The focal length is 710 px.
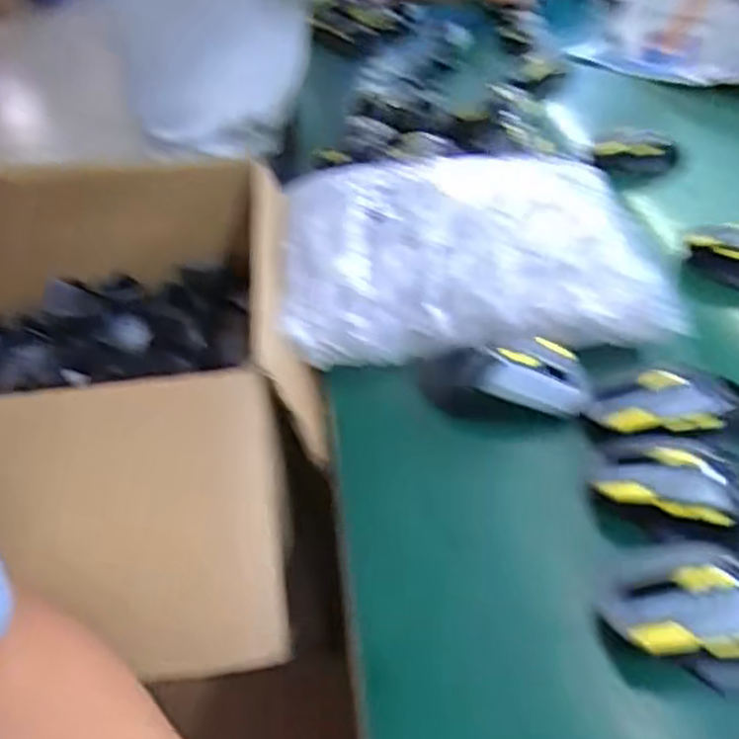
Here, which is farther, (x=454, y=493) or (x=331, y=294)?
(x=331, y=294)

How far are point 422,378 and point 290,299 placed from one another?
122 mm

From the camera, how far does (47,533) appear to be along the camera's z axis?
50.5cm

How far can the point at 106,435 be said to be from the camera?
1.558ft

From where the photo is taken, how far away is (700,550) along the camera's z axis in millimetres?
454

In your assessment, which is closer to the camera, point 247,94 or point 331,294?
point 331,294

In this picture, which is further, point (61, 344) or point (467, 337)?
point (61, 344)

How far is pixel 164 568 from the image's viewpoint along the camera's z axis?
0.529 metres

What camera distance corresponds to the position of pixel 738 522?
446mm

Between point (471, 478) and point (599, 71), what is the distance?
841 millimetres

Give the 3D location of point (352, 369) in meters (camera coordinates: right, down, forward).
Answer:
(-0.014, 0.000, 0.566)

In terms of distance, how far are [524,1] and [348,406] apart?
1055mm

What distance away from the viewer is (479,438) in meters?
0.514

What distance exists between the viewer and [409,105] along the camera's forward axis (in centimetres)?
96.7

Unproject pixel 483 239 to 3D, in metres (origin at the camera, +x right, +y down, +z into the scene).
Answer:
(0.092, -0.104, 0.571)

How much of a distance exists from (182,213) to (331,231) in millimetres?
231

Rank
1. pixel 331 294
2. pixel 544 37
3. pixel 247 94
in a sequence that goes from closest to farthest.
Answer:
pixel 331 294, pixel 544 37, pixel 247 94

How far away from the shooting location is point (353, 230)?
0.599 metres

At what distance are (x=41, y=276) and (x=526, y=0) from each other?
3.226 ft

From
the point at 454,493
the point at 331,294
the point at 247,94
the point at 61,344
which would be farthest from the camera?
the point at 247,94

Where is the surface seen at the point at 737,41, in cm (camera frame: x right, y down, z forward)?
(55.3, -49.4, 106.6)

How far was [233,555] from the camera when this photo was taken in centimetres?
53.1

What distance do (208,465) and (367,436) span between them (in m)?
0.118
